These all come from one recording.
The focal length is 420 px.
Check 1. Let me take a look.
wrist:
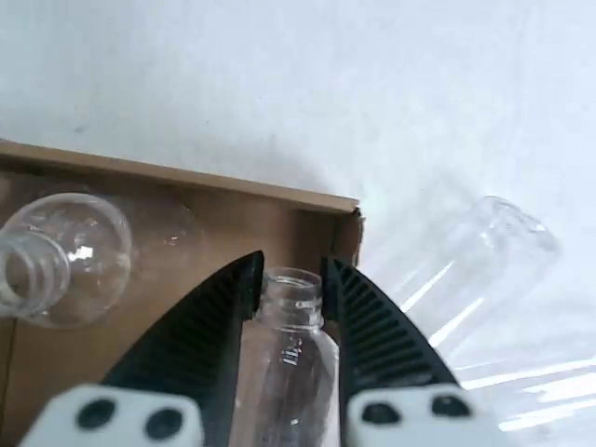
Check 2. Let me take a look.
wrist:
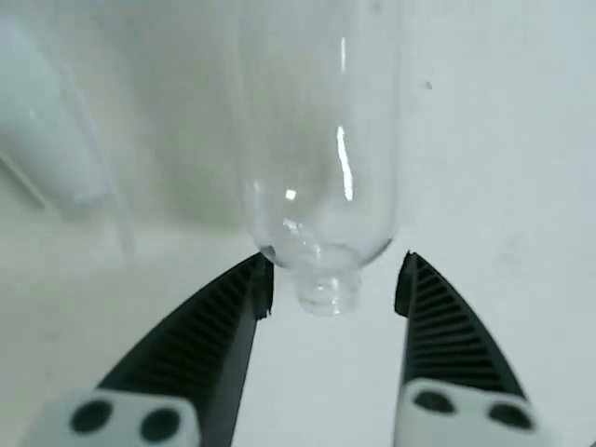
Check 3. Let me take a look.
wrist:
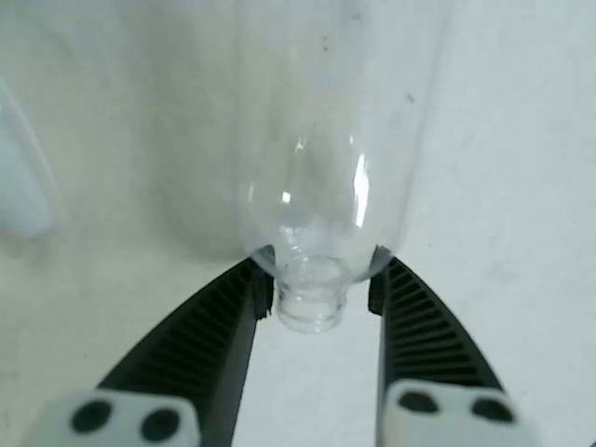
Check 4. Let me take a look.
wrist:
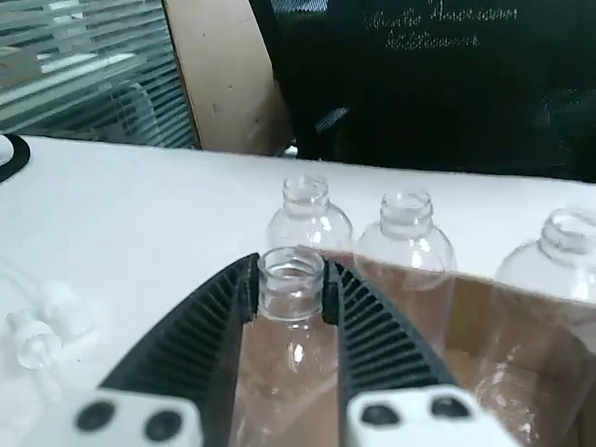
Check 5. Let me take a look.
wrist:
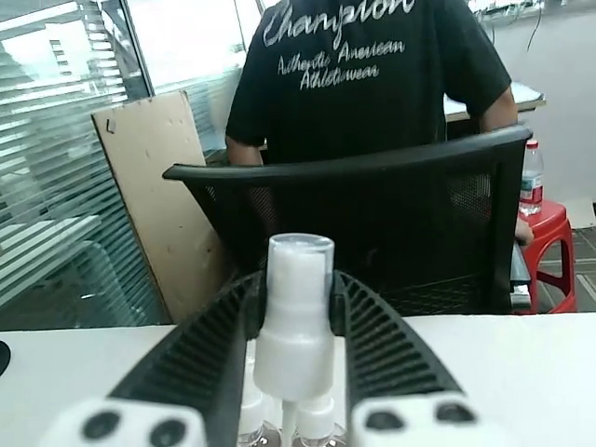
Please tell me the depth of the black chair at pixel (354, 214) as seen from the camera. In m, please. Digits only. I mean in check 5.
0.550
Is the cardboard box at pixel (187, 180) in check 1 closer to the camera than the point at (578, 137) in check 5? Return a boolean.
True
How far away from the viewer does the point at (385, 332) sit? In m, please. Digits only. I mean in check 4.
0.103
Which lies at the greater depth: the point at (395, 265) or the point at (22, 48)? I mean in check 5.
point at (22, 48)
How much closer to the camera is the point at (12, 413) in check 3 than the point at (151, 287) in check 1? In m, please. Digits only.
0.073
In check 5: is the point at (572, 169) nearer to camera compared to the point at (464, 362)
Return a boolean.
False
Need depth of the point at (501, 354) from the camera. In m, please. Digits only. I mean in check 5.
0.416
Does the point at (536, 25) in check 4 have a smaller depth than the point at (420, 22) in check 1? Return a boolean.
False
